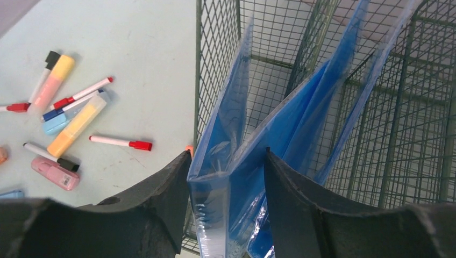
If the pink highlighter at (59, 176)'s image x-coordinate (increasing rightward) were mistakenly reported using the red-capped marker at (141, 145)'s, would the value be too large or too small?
too large

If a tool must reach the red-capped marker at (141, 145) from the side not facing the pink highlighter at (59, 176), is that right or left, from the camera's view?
right

